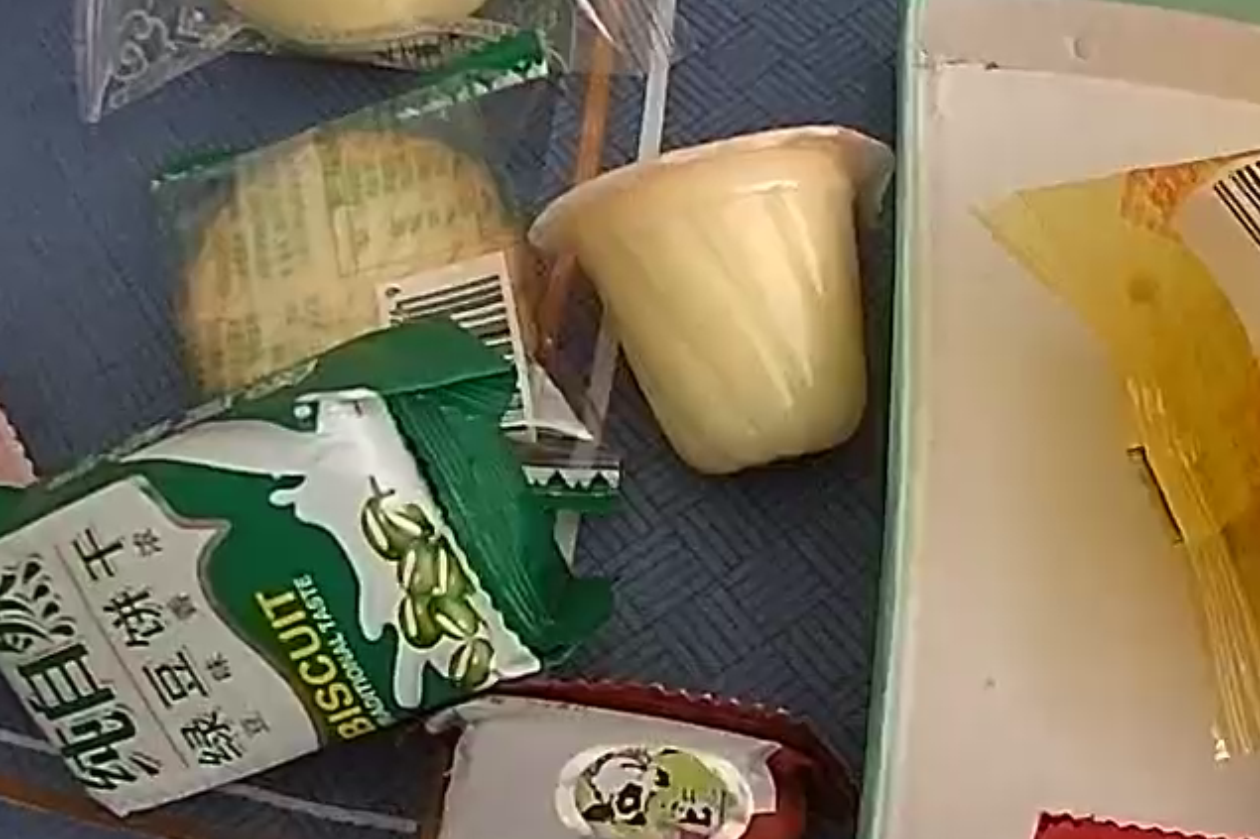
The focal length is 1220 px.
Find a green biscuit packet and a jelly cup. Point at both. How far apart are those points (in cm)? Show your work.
Green biscuit packet: pixel (268, 599), depth ≈ 13.6 cm
Jelly cup: pixel (731, 316), depth ≈ 14.3 cm
Difference across the image ≈ 6.3 cm
Depth difference = 14.3 - 13.6 = 0.7 cm
Straight-line distance = sqrt(difference across the image^2 + depth difference^2) = sqrt(6.3^2 + 0.7^2) = 6.3 cm
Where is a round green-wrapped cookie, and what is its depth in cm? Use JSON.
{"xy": [344, 262], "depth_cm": 16.5}
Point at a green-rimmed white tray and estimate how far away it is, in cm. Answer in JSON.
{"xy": [961, 26], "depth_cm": 16.6}
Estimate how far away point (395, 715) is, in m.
0.142
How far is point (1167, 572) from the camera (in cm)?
14.5
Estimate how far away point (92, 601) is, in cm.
13.8
